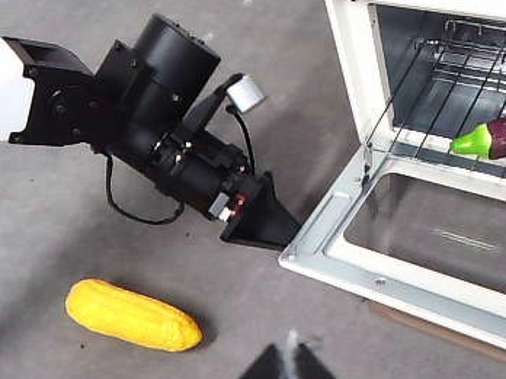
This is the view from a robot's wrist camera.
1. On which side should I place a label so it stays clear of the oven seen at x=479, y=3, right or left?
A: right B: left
B
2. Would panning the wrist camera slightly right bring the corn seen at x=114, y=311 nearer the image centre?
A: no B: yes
A
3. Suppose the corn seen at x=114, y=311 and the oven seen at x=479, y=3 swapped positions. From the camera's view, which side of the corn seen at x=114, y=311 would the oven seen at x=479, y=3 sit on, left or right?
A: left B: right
A
